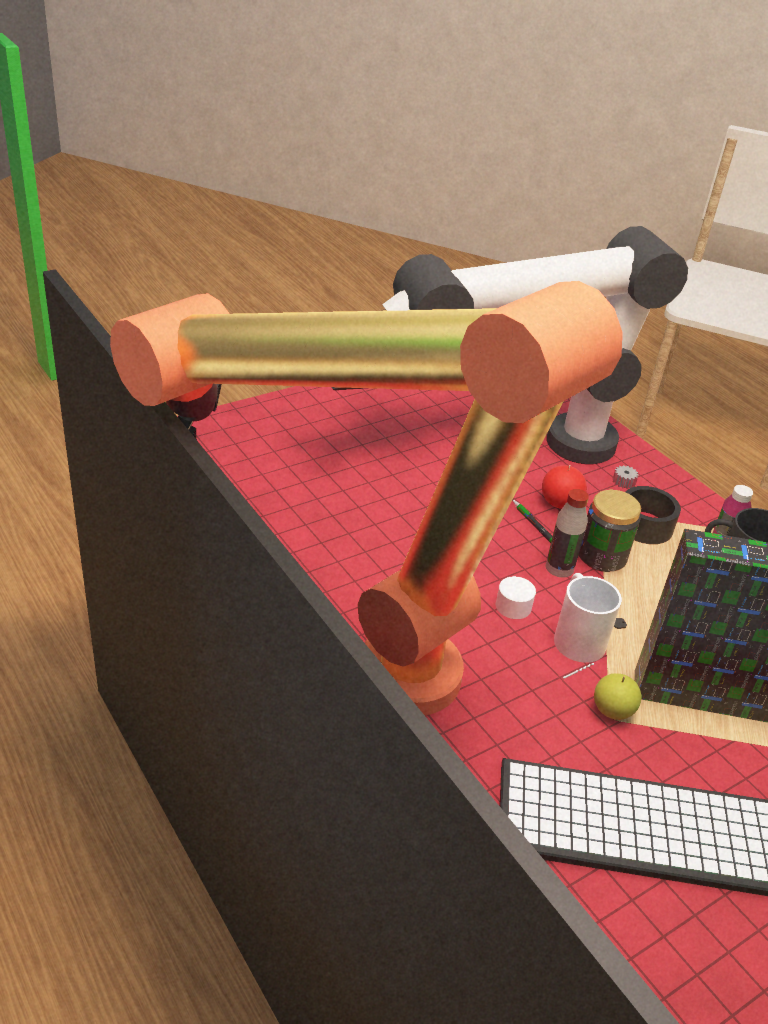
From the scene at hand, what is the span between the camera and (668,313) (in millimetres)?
2755

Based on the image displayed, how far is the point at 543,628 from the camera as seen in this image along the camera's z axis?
1480mm

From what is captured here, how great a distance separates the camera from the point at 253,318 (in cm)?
114.7

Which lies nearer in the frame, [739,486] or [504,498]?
[504,498]

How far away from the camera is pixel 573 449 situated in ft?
5.915

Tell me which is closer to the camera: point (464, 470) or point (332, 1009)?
point (464, 470)

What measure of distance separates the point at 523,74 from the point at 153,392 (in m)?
2.862

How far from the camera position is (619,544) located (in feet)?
5.084

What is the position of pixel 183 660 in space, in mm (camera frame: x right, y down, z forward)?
(-297, 220, 1499)

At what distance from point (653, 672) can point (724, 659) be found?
0.304ft

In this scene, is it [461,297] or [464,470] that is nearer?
[464,470]

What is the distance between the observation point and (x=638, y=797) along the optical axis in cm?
123.9

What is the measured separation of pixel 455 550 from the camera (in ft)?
3.776

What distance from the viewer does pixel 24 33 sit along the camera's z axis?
4.085 m

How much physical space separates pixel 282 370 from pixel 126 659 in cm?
89.2

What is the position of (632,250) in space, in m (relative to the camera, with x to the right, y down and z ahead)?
(0.398, -0.419, 1.625)

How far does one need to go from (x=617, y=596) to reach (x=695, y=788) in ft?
0.915
